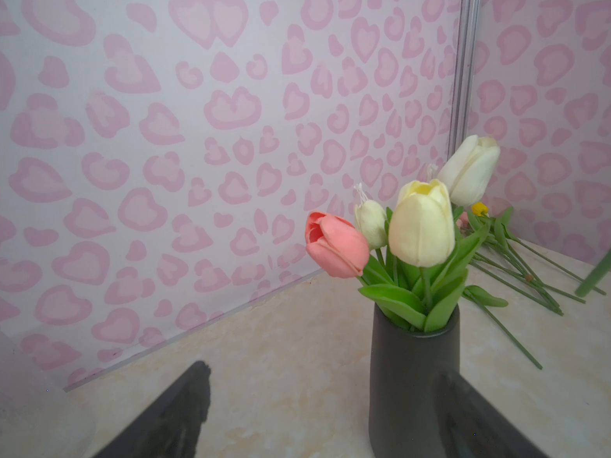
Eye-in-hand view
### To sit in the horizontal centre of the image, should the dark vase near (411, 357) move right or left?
left

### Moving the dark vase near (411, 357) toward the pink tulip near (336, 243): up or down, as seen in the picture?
up

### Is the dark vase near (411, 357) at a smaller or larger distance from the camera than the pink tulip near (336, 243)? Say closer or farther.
farther

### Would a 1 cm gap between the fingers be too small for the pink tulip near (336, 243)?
Yep.

